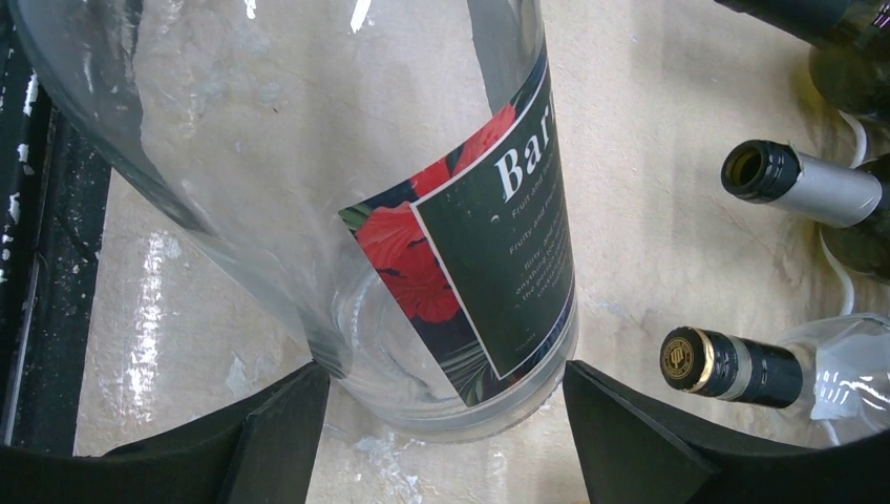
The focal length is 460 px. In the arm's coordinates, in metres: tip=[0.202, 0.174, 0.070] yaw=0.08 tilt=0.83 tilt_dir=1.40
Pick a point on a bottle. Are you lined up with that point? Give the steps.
Bottle: at (817, 377)
Spot straight below the gripper: (407, 344)
Error right in the image ≈ 0.175 m
Error up in the image ≈ -0.015 m
Image right, in the arm's axes = (cos(yaw), sin(yaw)) = (cos(0.08), sin(0.08)) = (0.997, 0.080)
Image up, in the arm's axes = (-sin(yaw), cos(yaw)) = (-0.080, 0.997)
Move = error right * image right + error up * image up = 0.175 * (0.997, 0.080) + (-0.015) * (-0.080, 0.997) = (0.176, -0.001) m
Goal = tip + move = (0.202, 0.174) + (0.176, -0.001) = (0.378, 0.173) m
Length of the move = sqrt(0.176^2 + (-0.001)^2) = 0.176 m
Lined up (within 0.02 m)? 0.176 >= 0.02, so no
